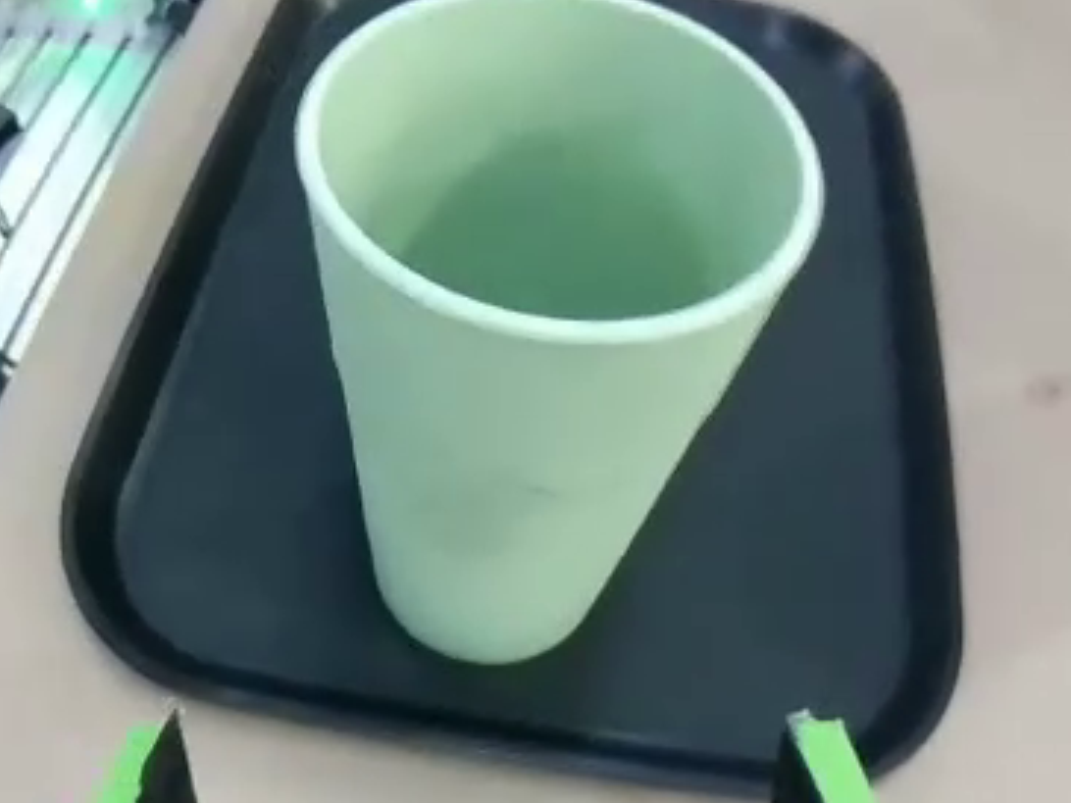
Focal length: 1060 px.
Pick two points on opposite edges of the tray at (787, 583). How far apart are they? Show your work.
Actual size ≈ 26.1 cm
Opposite edges: (146, 294), (946, 435)
Size in pixels = √((946 − 146)² + (435 − 294)²) = 812 px
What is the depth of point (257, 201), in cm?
37.1
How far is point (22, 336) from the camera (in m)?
0.513
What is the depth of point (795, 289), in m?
0.363
